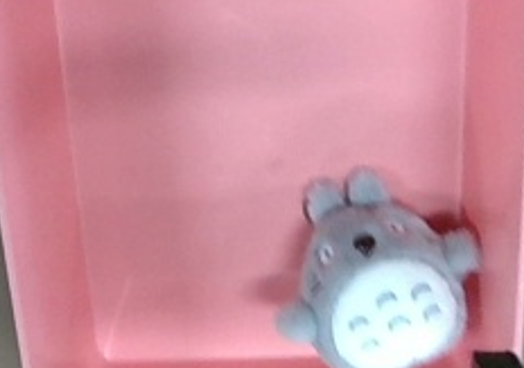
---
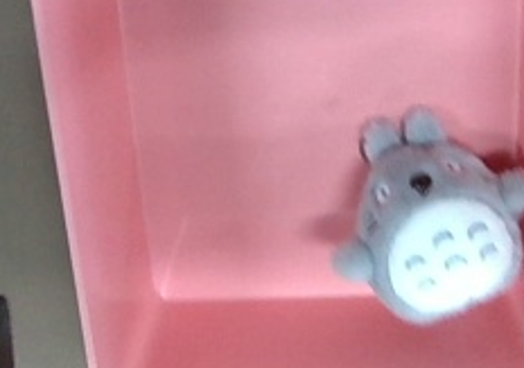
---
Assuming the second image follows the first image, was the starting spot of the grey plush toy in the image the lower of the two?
yes
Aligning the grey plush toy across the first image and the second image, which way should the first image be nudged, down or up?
up
